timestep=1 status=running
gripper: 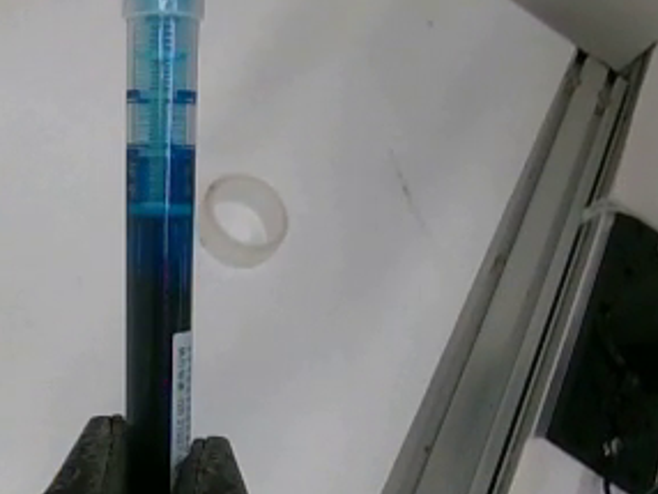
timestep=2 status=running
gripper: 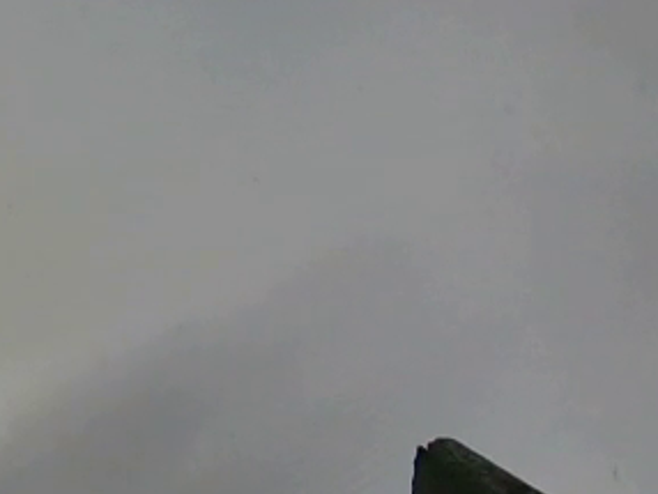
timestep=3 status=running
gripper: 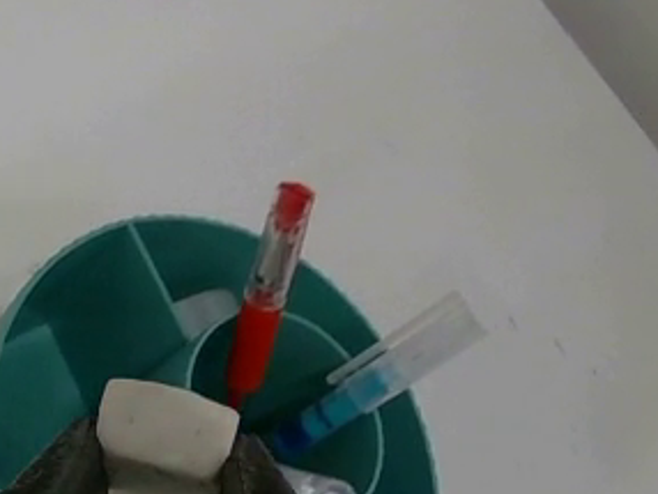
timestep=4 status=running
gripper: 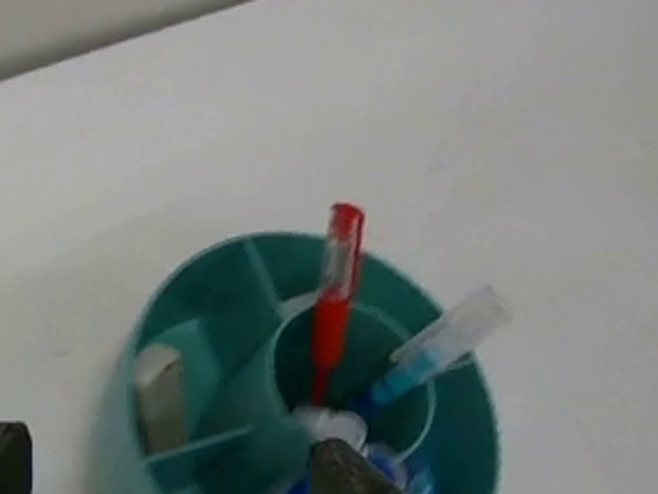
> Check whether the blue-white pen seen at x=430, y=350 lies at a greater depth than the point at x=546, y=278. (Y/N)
N.
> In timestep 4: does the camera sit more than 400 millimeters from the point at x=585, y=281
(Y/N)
Y.
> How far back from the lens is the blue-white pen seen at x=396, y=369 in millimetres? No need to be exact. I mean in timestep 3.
246
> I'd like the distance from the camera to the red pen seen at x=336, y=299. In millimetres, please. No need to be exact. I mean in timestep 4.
311
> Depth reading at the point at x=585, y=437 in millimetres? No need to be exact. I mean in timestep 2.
413
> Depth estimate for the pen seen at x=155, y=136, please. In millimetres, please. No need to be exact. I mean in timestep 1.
121
